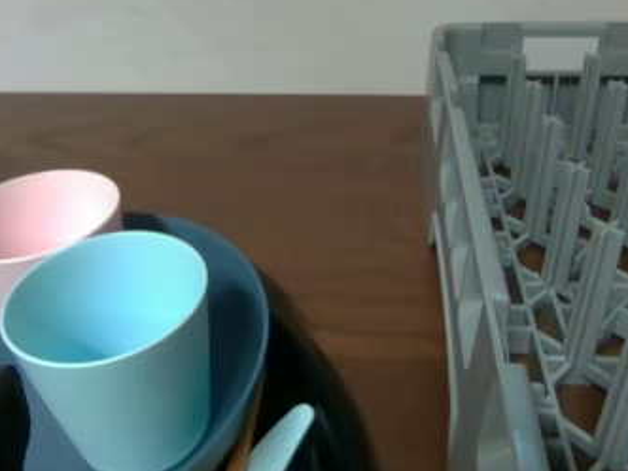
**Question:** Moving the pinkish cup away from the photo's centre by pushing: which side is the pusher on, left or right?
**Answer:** Right.

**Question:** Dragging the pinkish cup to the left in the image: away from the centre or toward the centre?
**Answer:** Away from the centre.

